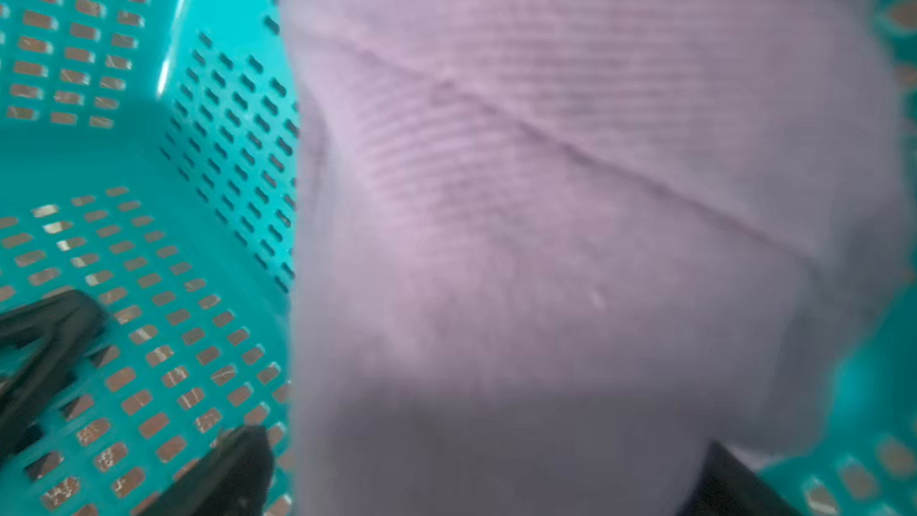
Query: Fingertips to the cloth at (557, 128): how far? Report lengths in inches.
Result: 2.9 in
